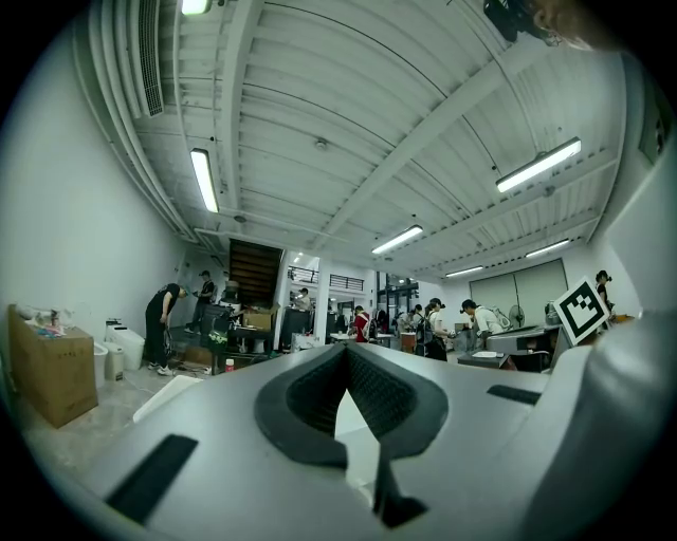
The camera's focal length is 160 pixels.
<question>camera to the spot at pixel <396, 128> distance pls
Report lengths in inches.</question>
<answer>47.8 inches.</answer>
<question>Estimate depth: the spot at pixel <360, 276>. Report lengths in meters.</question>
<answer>5.513 meters.</answer>
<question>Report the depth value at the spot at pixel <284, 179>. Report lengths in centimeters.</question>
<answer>193.4 centimeters.</answer>
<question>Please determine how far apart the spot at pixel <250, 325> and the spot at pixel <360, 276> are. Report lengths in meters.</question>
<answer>3.781 meters.</answer>
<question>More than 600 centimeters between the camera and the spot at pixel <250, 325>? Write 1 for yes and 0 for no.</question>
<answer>0</answer>
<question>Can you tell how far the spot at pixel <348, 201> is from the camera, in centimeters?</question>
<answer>229.0 centimeters.</answer>
